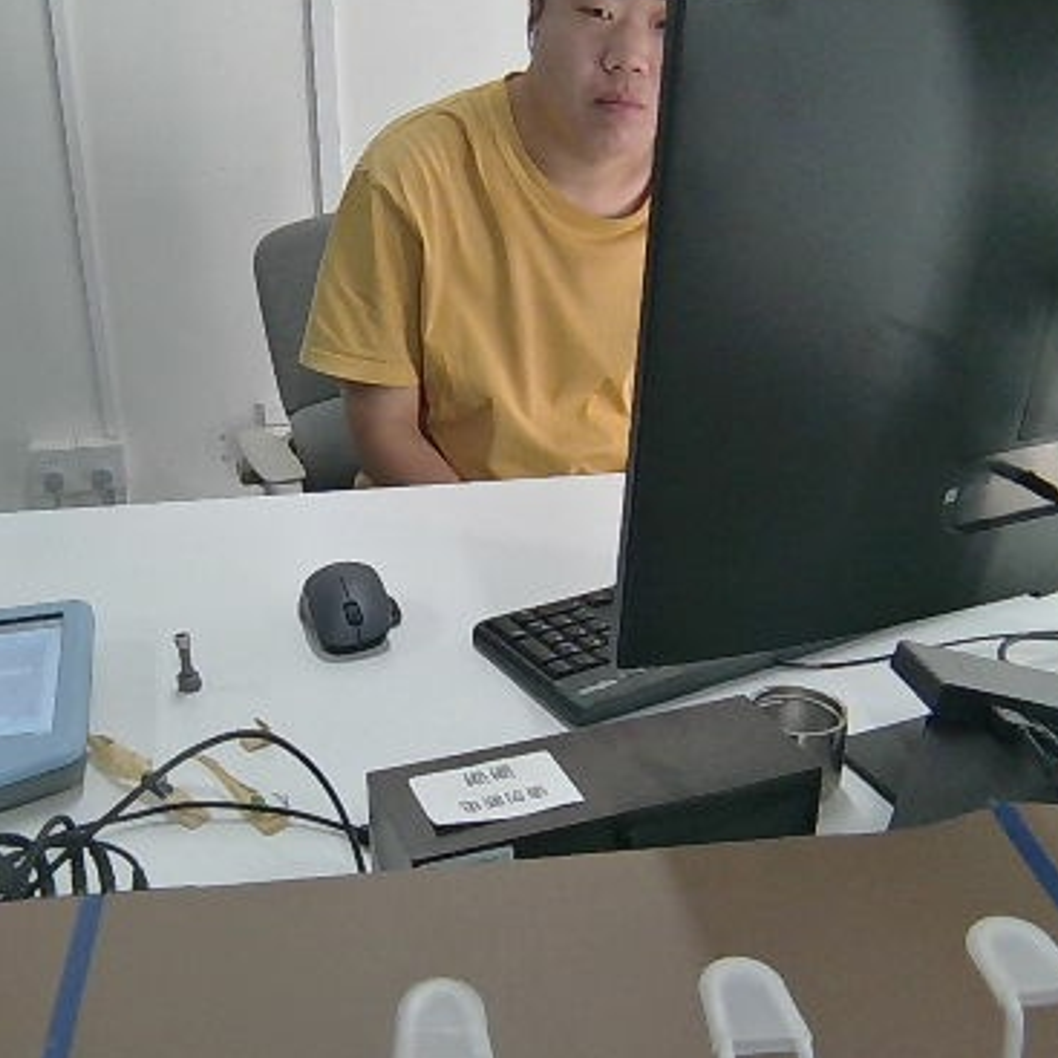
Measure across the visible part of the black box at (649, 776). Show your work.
Actual size ≈ 23.5 cm
Edges: (371, 800), (816, 762)
Size in pixels = √((816 − 371)² + (800 − 762)²) = 447 px
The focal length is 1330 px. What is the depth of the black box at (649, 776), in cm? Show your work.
Depth = focal length × actual size / size in pixels = 1330 × 23.5 / 447 = 69.9 cm
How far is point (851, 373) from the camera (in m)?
0.619
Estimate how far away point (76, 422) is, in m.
2.501
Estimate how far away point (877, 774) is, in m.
0.792
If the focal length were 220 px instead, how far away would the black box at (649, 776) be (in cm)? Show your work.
Depth = focal length × actual size / size in pixels = 220 × 23.5 / 447 = 11.6 cm
